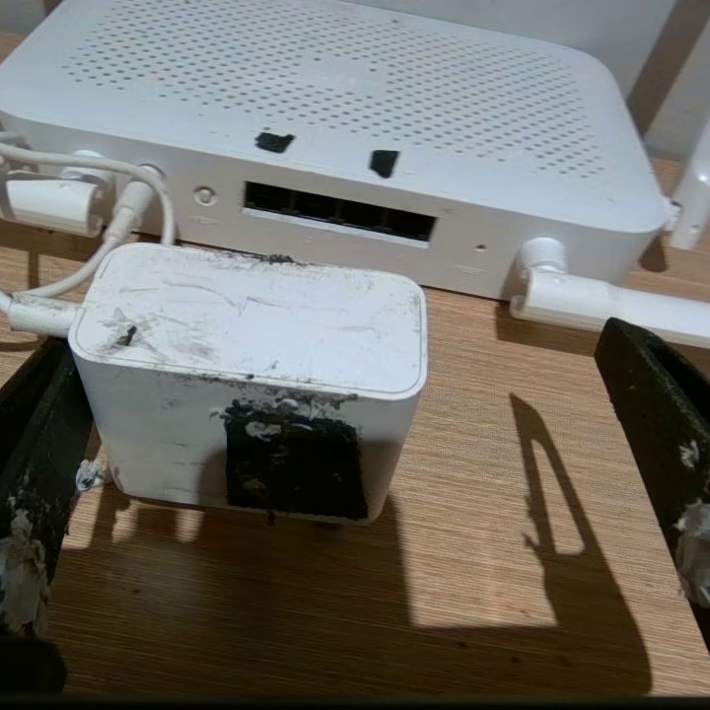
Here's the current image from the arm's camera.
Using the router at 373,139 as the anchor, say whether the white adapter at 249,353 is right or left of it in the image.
left

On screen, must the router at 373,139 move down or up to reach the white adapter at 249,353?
down

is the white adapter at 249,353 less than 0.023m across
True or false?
false

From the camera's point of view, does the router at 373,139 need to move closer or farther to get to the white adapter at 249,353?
closer

